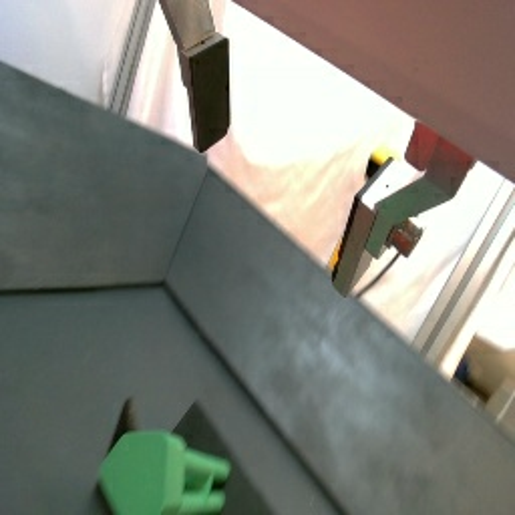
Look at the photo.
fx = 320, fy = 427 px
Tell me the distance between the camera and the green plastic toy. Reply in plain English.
The camera is 16.9 cm from the green plastic toy.
